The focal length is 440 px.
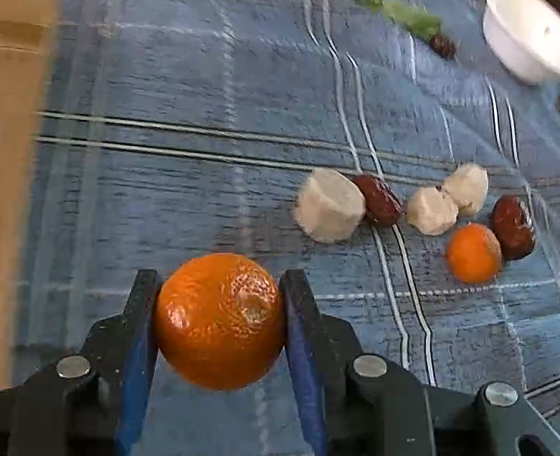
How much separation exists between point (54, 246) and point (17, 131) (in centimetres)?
6.0

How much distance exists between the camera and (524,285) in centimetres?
25.1

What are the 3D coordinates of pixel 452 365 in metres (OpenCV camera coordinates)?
(0.086, 0.069, 0.201)

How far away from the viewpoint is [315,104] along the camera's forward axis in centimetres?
25.5

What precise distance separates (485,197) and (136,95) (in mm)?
210

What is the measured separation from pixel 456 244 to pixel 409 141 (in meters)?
0.082

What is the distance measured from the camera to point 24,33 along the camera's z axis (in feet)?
0.603

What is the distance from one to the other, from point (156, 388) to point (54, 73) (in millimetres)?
162

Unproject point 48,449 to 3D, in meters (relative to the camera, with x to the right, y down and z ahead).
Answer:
(-0.035, 0.037, 0.058)

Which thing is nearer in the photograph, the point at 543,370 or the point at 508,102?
the point at 543,370

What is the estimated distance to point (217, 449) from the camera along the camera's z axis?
14.5cm

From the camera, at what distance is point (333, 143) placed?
24.5 centimetres

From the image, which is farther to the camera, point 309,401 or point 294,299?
point 294,299

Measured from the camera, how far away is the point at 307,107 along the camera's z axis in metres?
0.252

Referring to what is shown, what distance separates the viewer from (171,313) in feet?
0.335

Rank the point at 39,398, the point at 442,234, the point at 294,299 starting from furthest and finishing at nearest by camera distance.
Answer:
the point at 442,234, the point at 294,299, the point at 39,398

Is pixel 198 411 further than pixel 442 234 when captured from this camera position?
No

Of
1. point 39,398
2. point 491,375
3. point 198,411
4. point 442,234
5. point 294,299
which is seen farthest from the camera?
point 442,234

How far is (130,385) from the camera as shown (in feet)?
0.258

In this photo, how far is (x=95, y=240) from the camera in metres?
0.165

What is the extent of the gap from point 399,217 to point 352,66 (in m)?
0.111

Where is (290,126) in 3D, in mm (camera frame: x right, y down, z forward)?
(6, -56, 239)

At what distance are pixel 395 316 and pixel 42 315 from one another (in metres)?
0.153
